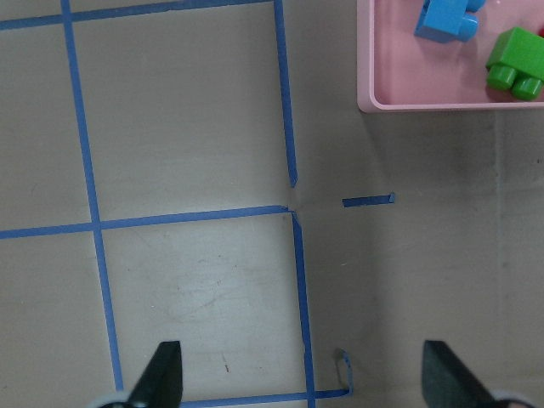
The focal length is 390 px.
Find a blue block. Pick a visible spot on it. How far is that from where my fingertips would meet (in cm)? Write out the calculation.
Where the fingertips would meet: at (304, 347), depth ≈ 16.0 cm
Blue block: at (444, 21), depth ≈ 40.7 cm
Forward = object depth - fingertip depth = 40.7 - 16.0 = 24.7 cm
Right of the fingertips ≈ 16.4 cm
Down from the fingertips ≈ -24.8 cm
Distance = √(forward² + right² + down²) = √(24.7² + 16.4² + (-24.8)²) = 38.7 cm
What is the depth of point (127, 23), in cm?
44.6
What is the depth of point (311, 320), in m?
0.486
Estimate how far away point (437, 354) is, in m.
0.132
